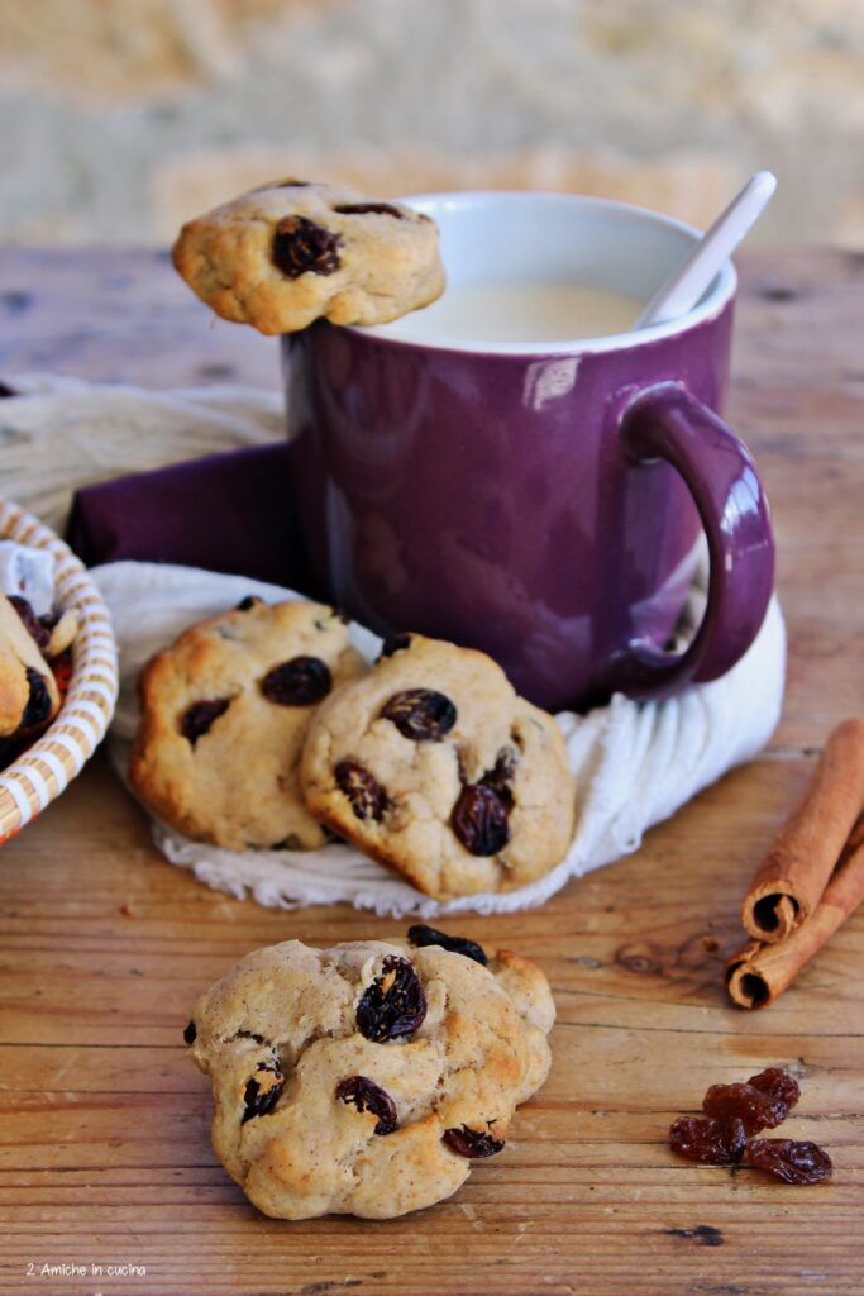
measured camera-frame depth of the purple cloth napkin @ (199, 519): 49.8 centimeters.
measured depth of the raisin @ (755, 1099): 37.1 centimeters.
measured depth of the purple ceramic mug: 42.2 centimeters.
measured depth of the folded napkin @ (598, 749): 43.8 centimeters.
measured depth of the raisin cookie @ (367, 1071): 35.6 centimeters.
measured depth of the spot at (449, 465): 42.6 centimeters.
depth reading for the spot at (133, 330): 63.5 centimeters.
